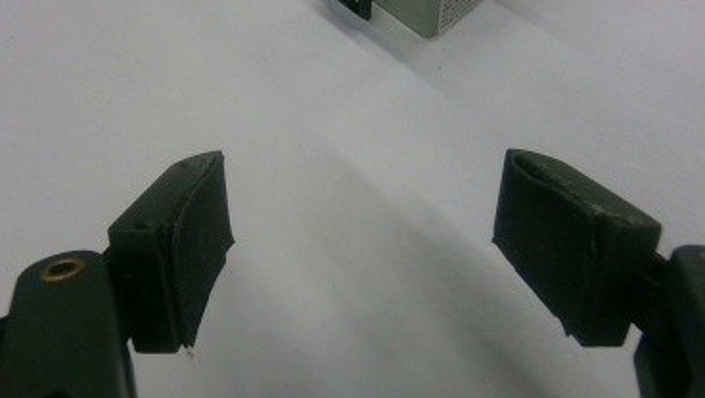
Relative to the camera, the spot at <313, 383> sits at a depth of 0.119 metres.
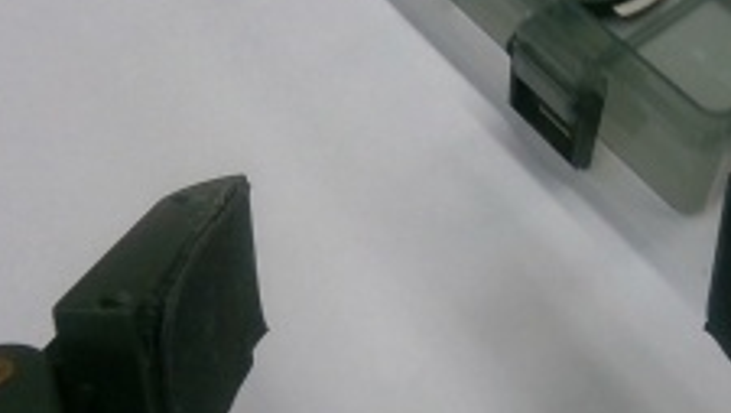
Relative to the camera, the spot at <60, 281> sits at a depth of 0.194 metres.
